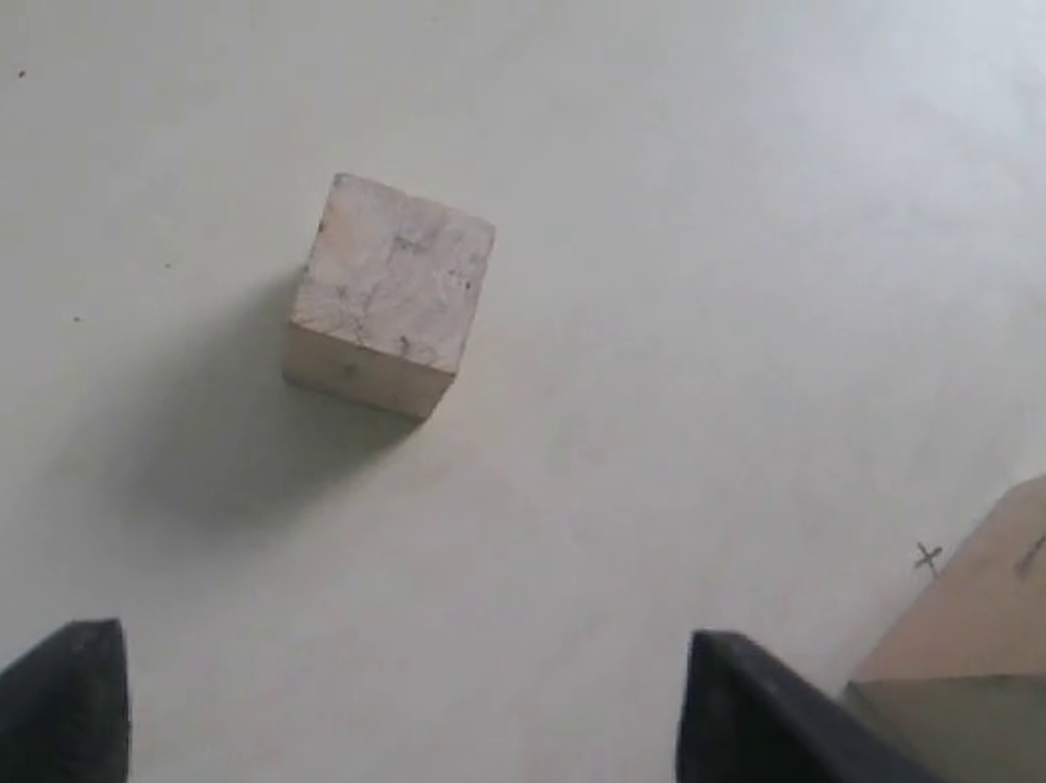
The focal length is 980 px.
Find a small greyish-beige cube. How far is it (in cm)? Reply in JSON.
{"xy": [385, 301], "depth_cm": 21.6}
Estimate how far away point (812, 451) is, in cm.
26.7
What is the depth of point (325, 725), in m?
0.23
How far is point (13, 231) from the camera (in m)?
0.25
